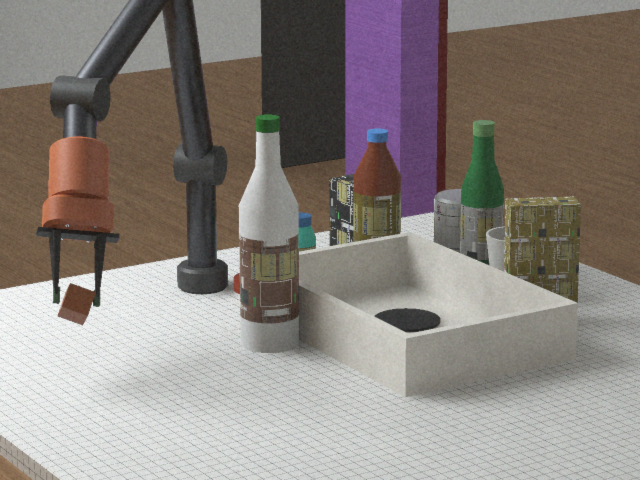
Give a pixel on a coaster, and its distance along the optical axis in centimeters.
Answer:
(410, 319), 277.7 centimeters

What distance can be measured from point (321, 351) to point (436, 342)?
0.21m

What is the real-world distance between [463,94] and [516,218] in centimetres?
459.2

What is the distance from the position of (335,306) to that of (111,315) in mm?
359

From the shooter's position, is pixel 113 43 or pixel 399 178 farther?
pixel 399 178

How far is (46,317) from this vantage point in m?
2.81

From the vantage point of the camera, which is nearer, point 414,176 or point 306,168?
point 414,176

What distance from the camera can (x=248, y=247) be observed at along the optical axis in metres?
2.64

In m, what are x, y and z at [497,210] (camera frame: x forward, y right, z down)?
(2.911, 0.248, -0.041)

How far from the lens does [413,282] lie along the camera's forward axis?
2.92 meters

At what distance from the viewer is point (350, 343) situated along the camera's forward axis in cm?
260.8

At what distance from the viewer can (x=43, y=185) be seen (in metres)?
6.11

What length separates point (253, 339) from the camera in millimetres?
2672

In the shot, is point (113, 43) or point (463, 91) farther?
point (463, 91)

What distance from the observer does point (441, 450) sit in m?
2.35

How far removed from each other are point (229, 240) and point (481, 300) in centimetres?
280.2

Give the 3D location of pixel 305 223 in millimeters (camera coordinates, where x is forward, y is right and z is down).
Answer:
(2912, -20, -23)

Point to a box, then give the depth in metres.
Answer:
(544, 242), 2.736 metres

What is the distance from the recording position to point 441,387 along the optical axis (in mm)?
2541
